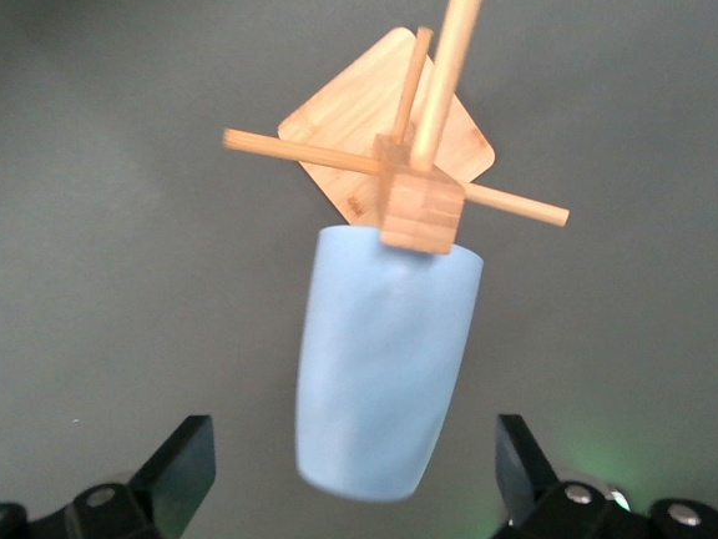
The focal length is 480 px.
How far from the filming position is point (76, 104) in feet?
1.578

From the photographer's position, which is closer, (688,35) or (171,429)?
(688,35)

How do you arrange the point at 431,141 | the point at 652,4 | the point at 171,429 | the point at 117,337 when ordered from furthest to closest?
the point at 171,429 → the point at 117,337 → the point at 652,4 → the point at 431,141

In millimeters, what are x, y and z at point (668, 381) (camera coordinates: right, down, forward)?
(377, 136, 570)

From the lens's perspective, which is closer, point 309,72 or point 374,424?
point 374,424

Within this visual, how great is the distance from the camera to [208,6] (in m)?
0.454

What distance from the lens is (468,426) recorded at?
588mm

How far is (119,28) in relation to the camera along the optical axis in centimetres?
46.0

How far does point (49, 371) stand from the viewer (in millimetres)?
568

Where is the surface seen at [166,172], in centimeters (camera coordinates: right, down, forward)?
(-19.8, -9.9, 50.0)

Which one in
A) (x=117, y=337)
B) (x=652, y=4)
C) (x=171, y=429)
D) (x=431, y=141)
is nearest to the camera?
(x=431, y=141)

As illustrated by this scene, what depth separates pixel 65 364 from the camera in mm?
566

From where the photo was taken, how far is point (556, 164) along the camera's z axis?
496 mm

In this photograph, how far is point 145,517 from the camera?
4.01 inches

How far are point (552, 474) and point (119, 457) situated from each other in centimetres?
62.2

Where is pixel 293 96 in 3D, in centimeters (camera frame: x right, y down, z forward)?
(-6.5, -17.2, 47.8)

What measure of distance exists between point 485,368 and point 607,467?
222 mm

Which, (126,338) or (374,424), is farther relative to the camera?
(126,338)

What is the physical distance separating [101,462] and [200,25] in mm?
519

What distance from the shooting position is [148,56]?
468mm

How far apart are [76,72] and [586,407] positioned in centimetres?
66.9

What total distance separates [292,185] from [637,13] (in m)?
0.381

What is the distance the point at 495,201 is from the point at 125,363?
48.7 centimetres
